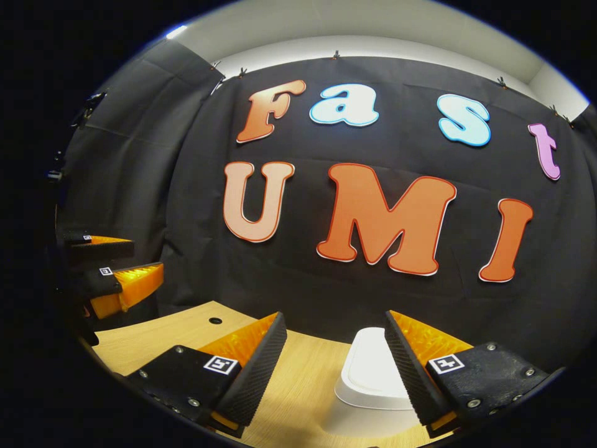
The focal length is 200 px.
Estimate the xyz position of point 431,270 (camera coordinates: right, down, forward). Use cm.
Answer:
(37.6, 15.5, 46.6)

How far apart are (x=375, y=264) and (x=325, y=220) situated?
212mm

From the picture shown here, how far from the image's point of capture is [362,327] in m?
0.574

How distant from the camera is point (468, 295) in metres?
0.410

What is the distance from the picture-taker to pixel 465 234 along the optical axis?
419mm

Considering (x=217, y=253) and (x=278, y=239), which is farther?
(x=217, y=253)

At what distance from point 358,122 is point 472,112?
1.374 feet

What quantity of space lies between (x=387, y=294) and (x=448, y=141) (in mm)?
576

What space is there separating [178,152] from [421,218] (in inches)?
39.37

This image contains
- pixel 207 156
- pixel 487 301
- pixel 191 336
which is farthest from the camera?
pixel 207 156

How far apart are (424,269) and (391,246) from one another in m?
0.131

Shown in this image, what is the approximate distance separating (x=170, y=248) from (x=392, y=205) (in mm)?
903

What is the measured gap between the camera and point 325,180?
0.590m

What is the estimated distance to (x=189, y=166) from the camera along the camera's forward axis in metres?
0.770

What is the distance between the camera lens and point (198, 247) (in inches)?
32.15

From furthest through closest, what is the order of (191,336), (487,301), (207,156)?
(207,156)
(191,336)
(487,301)

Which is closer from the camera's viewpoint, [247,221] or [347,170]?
[347,170]

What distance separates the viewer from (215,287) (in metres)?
0.851

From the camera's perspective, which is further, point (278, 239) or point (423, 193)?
point (278, 239)

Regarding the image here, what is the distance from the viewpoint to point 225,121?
2.626 feet

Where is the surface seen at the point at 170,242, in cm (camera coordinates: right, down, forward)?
(-58.7, 8.9, 75.7)

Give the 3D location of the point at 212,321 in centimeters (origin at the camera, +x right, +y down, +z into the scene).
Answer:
(-36.4, 42.9, 65.8)

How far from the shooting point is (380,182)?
20.41 inches
